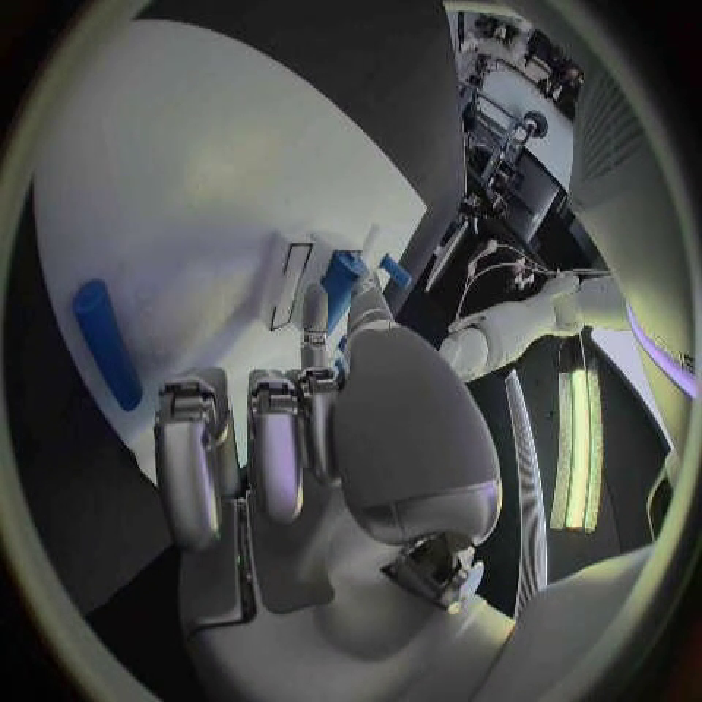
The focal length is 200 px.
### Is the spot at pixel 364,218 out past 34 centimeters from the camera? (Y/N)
N

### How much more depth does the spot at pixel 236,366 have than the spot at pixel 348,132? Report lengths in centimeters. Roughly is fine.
5 centimeters

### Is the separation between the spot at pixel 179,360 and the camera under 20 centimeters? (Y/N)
Y

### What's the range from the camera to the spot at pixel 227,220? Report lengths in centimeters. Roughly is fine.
7 centimeters

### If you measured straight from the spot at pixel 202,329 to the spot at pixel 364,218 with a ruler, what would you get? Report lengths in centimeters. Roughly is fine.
15 centimeters

